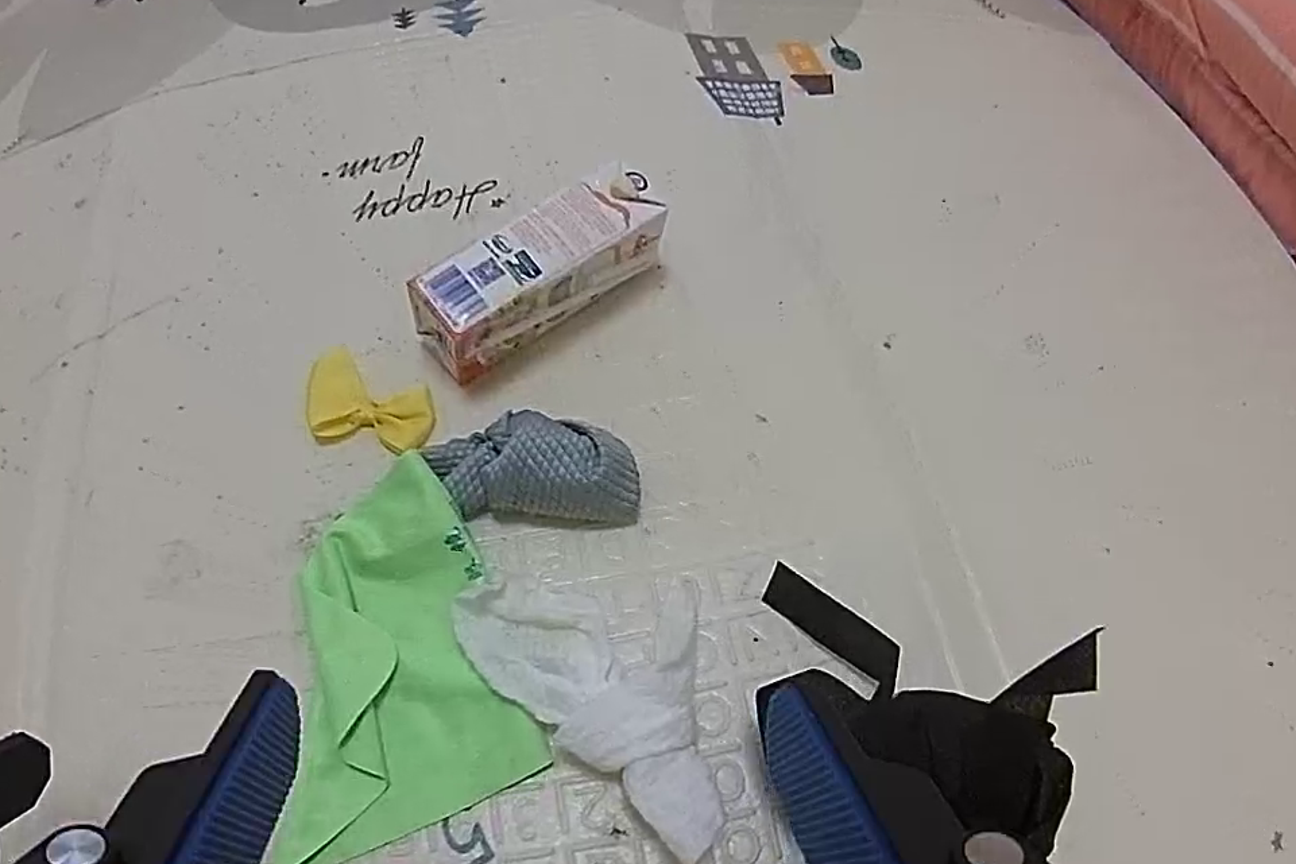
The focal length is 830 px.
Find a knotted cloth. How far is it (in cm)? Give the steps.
Pixel: (549, 484)
Edges: (423, 459), (640, 475)
Apparent span = sqrt((640 - 423)**2 + (475 - 459)**2) = 218 px
True span ~ 8.8 cm
Distance from the camera = focal length * true span / apparent span = 830 * 8.8 / 218 = 33.5 cm
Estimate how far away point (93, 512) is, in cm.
35.9
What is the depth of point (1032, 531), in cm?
31.0
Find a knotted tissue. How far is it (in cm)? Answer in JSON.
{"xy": [614, 690], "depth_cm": 27.4}
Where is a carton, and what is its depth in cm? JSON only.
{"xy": [540, 272], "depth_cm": 34.1}
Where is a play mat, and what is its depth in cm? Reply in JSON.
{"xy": [1005, 313], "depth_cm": 37.0}
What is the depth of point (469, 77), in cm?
49.3
